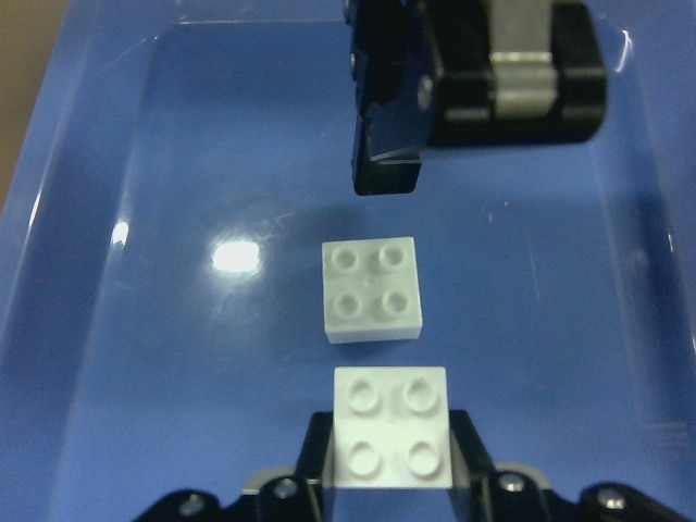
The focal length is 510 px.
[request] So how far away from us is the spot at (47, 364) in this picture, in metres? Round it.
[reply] 0.17
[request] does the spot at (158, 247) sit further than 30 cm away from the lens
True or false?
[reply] False.
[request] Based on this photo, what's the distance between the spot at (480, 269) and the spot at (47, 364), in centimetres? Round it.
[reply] 16
